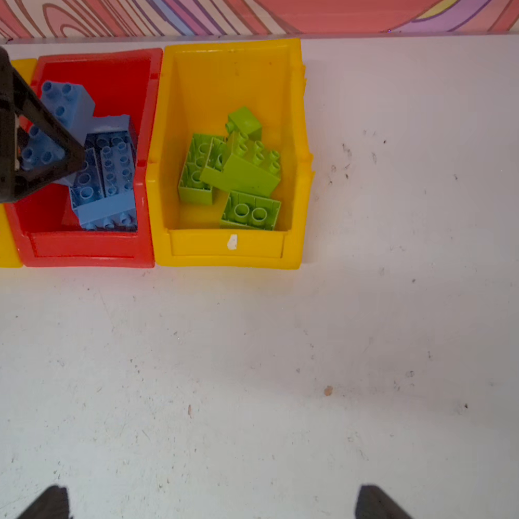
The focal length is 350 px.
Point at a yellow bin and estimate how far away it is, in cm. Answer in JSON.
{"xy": [218, 78], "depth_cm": 33.2}
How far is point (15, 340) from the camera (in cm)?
31.6
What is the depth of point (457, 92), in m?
0.378
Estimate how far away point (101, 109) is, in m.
0.366
